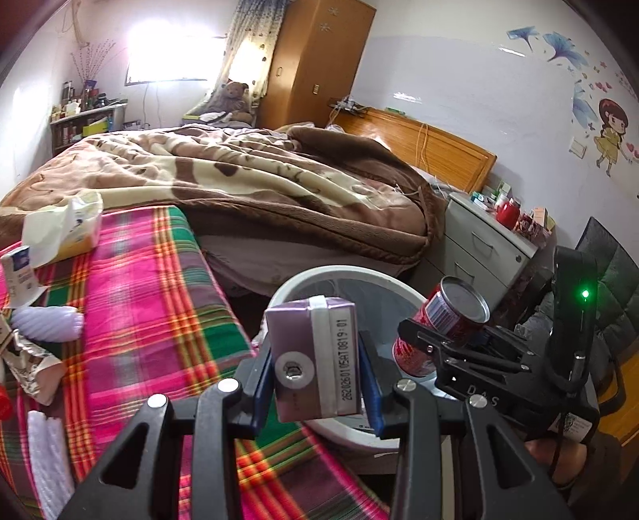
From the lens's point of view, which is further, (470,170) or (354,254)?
(470,170)

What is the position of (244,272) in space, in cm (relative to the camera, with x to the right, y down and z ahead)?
(-15.4, -0.6, 51.5)

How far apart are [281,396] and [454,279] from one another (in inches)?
6.34

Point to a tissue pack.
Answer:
[64, 230]

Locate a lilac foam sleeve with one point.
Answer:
[48, 324]

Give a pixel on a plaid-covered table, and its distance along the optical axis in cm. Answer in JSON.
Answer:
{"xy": [132, 303], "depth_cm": 20.1}

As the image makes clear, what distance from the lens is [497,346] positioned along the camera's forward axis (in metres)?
0.162

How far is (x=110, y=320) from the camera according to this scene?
0.580ft

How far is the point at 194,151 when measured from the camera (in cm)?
71.9

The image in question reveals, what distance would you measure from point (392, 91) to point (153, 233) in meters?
1.905

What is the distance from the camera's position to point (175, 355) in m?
0.180

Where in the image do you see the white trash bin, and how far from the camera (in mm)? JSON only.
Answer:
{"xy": [343, 433], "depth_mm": 160}

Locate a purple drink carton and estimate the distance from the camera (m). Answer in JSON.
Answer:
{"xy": [314, 360], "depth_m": 0.092}

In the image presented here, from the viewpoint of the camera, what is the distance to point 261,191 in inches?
24.20

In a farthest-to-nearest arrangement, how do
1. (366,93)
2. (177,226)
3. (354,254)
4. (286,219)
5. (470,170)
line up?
(366,93)
(470,170)
(354,254)
(286,219)
(177,226)

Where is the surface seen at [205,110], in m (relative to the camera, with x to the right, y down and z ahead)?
(-1.069, -1.587, 1.797)

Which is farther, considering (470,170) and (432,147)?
(432,147)

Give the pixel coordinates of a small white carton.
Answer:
[20,272]

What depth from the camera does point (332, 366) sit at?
93 mm

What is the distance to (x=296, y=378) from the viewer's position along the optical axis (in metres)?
0.092

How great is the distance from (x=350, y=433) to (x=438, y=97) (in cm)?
175.9

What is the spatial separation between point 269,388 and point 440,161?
1442 millimetres

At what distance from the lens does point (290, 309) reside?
0.092 metres
